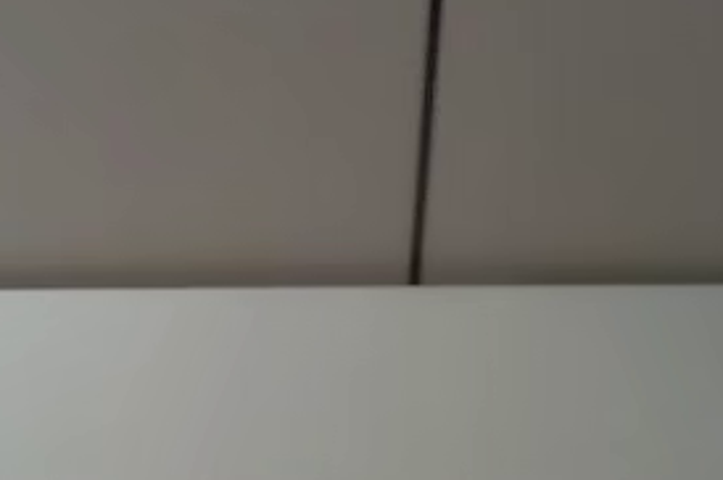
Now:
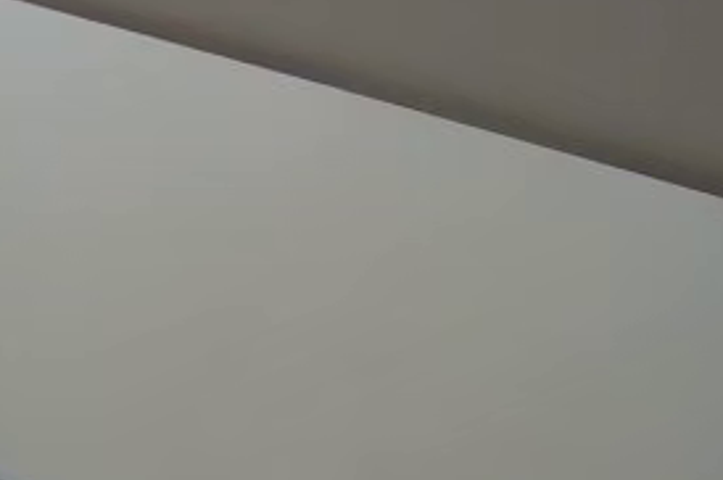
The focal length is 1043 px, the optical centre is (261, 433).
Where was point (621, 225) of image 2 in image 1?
[5, 345]
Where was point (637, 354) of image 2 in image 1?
[24, 456]
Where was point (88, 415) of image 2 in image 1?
out of view
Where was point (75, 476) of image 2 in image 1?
out of view
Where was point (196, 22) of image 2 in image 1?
out of view
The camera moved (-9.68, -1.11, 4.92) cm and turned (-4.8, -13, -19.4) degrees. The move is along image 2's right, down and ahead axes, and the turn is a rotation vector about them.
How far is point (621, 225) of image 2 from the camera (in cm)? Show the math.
Match in image 1: (5, 345)
Lens distortion: small
Corrected for the turn = (5, 345) rotated by (4.8, 13, 19.4) degrees = (298, 221)
Shift in x = 298 - 621 = -323 px
Pixels from centre = 298 - 261 = 37 px
Depth = (focal length · move right - pixels from centre · move ahead) / shift = (1043 · (-9.68) - 37 · 4.92) / (-323) = (-10096.24 - 182.04) / (-323) = -10278.28 / (-323) = 31.8 cm
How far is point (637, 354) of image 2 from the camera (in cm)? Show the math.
Match in image 1: (24, 456)
Lens distortion: small
Corrected for the turn = (24, 456) rotated by (4.8, 13, 19.4) degrees = (280, 331)
Shift in x = 280 - 637 = -357 px
Pixels from centre = 280 - 261 = 19 px
Depth = (focal length · move right - pixels from centre · move ahead) / shift = (1043 · (-9.68) - 19 · 4.92) / (-357) = (-10096.24 - 93.48) / (-357) = -10189.72 / (-357) = 28.5 cm
